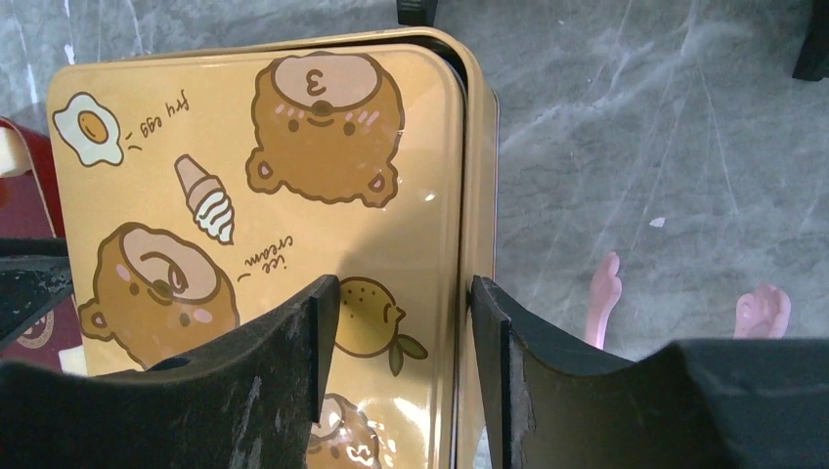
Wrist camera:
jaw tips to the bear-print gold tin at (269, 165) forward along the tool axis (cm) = 3.5
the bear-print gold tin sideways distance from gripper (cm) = 5.0 to the left
